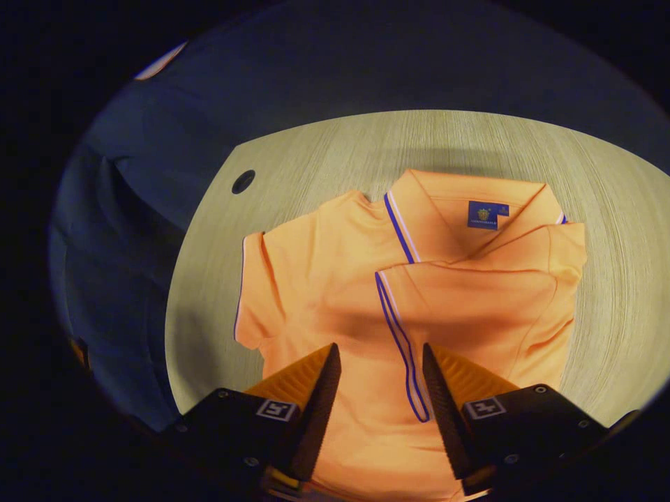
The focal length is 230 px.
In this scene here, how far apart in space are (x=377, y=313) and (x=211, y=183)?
468 millimetres

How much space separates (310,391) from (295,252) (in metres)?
0.165

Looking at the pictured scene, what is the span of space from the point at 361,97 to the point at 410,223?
0.802ft

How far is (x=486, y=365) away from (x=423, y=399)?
59mm

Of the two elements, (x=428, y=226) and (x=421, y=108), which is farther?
(x=421, y=108)

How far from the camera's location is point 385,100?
0.257 meters

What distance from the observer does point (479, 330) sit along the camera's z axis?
0.135 m

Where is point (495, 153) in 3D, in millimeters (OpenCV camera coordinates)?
(183, -137, 191)

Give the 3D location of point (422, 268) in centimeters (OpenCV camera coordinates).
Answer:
(7.2, 1.7, 17.4)

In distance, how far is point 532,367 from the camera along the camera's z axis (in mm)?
99

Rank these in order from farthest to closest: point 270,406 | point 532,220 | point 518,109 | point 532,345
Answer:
point 518,109, point 532,220, point 532,345, point 270,406

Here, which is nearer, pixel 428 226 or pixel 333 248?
pixel 428 226

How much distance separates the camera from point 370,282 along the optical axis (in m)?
0.191

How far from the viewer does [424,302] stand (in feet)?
0.541

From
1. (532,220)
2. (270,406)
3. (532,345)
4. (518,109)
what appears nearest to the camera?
(270,406)

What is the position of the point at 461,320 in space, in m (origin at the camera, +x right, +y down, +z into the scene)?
(0.096, 0.062, 0.146)

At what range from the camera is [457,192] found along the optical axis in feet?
0.625

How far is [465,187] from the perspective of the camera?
18.8 centimetres

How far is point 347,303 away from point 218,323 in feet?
0.634

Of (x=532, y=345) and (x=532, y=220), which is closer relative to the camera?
(x=532, y=345)

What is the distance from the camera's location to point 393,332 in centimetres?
16.7

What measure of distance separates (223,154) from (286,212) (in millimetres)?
325

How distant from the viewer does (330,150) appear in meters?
0.290
